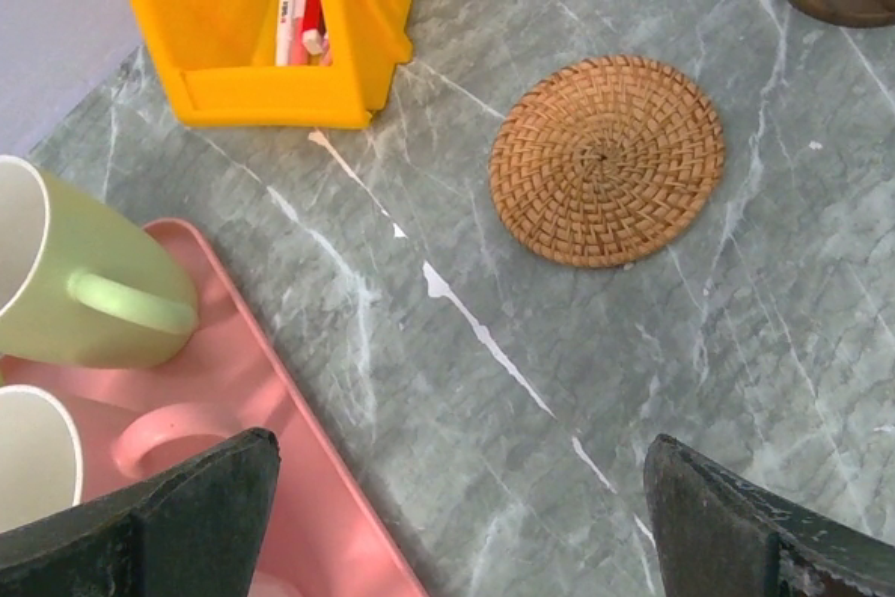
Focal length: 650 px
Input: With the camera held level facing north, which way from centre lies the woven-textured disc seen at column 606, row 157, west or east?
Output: east
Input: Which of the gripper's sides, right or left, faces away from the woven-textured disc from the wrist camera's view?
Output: left
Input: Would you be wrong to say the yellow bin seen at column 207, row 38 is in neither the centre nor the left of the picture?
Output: yes
